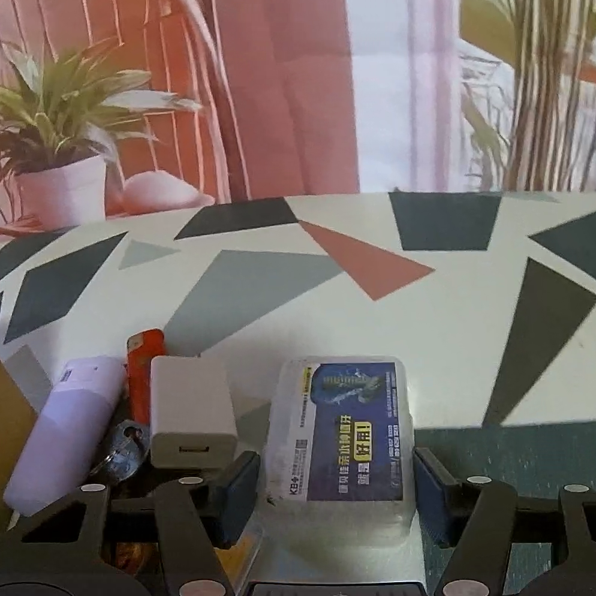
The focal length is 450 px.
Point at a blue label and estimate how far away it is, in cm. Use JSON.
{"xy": [354, 461], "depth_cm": 13.3}
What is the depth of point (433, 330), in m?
0.249
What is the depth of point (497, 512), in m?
0.080
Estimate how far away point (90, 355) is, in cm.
26.2
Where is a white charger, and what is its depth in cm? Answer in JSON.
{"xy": [191, 405], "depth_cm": 18.5}
